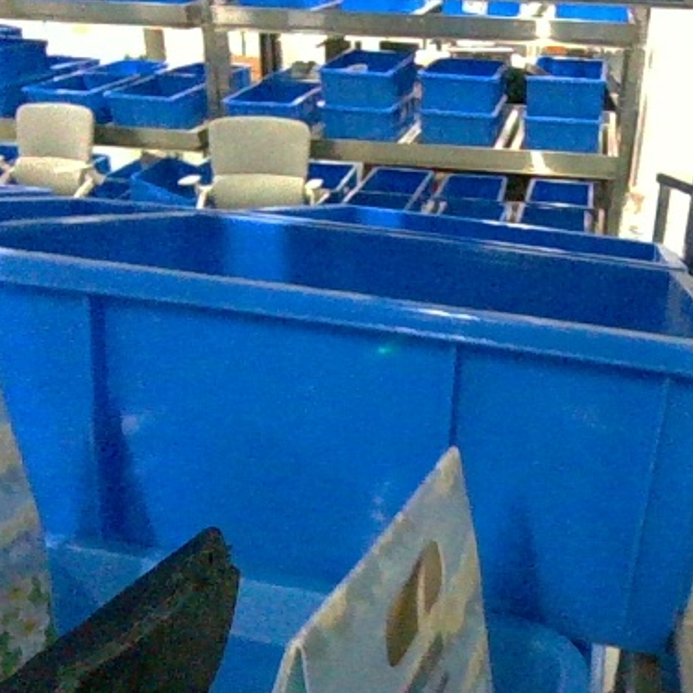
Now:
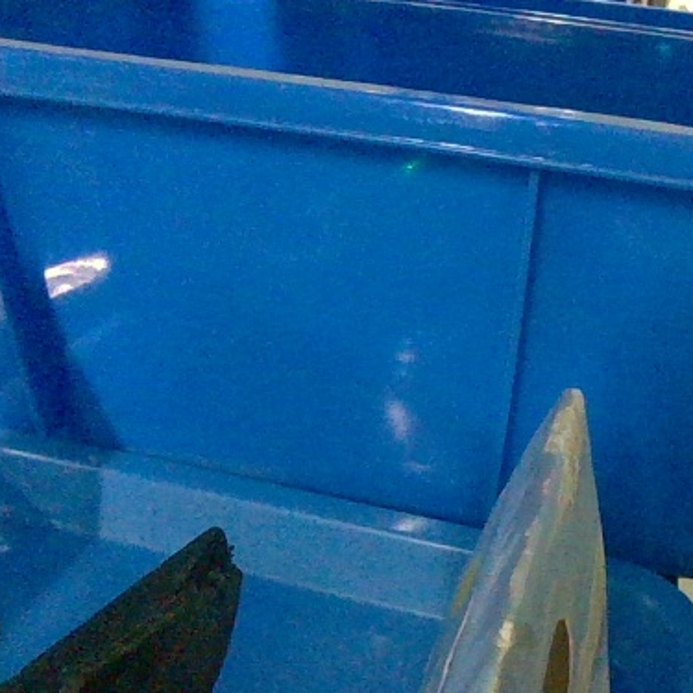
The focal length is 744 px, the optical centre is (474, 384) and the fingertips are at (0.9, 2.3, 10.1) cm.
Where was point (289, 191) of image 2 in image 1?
[296, 359]
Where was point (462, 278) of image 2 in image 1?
[411, 415]
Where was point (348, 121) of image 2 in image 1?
[338, 314]
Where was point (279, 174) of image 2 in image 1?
[290, 348]
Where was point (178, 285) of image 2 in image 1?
[216, 425]
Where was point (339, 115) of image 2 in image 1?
[333, 310]
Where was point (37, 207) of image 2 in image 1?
[124, 370]
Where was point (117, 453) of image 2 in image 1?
[156, 549]
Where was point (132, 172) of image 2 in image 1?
[192, 347]
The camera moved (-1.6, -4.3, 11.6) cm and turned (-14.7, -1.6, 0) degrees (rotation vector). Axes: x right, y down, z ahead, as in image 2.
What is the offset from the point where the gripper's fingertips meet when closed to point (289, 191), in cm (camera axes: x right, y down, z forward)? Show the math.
Match in image 1: (296, 359)
Lens distortion: small, but the shift is too small to rely on once the turn is undone
Depth ≈ 23.3 cm
Right of the camera = (x - centre x) · depth / focal length = (289 - 474) · 23.3 / 744 = -5.8 cm
Down from the camera = (y - centre y) · depth / focal length = (191 - 384) · 23.3 / 744 = -6.0 cm
Offset = (right, down, depth) - fingertips = (-5.8, -6.0, 23.3) - (0.9, 2.3, 10.1) = (-6.7, -8.3, 13.2) cm
Is that point where the fingertips would close? no
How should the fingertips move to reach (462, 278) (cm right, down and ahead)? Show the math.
Match in image 1: (411, 415)
Lens distortion: small
With the camera's turn undone = (411, 415) rotated by (14.7, 1.6, 0) degrees = (431, 222)
Disparity in y = 222 - 278 = -56 px
Pixels from centre = 222 - 384 = -162 px
Depth = (focal length · move down - pixels from centre · move ahead) / disparity = (744 · (-4.3) - (-162) · 11.6) / (-56) = (-3199.2 - (-1879.2)) / (-56) = -1320 / (-56) = 23.6 cm
Right of the camera = (x - centre x) · depth / focal length = (462 - 474) · 23.6 / 744 = -0.4 cm
Down from the camera = (y - centre y) · depth / focal length = (278 - 384) · 23.6 / 744 = -3.4 cm
Offset = (right, down, depth) - fingertips = (-0.4, -3.4, 23.6) - (0.9, 2.3, 10.1) = (-1.3, -5.7, 13.5) cm
Is that point where the fingertips would close? no
